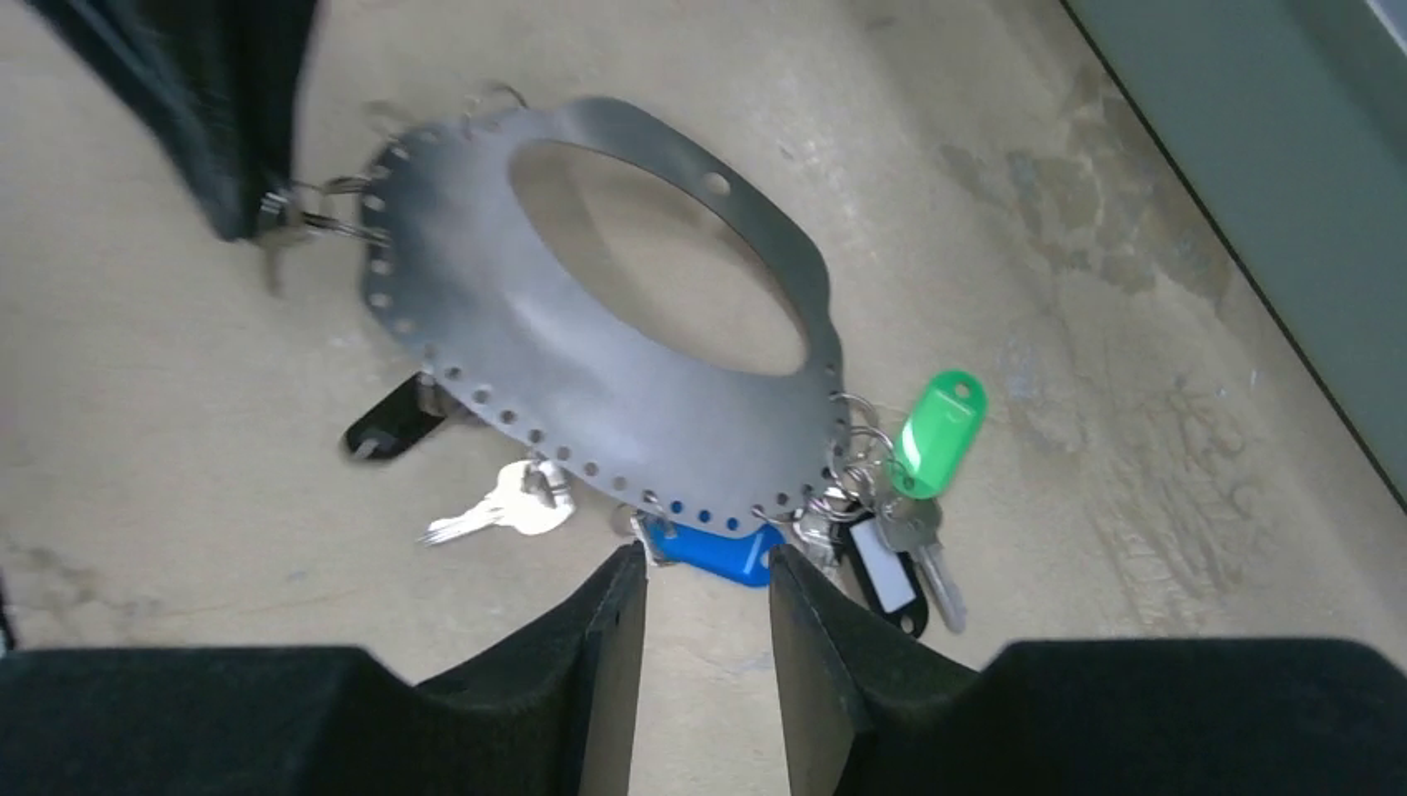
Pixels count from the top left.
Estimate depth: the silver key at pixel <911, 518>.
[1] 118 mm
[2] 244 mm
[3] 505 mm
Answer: [2]
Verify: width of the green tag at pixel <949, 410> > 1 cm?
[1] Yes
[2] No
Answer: [1]
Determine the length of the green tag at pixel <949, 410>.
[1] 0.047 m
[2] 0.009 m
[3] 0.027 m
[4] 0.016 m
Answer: [1]
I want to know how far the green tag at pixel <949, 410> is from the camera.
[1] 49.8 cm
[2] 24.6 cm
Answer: [2]
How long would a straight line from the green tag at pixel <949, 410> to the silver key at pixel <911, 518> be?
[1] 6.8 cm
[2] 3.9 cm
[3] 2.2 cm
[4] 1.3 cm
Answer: [2]
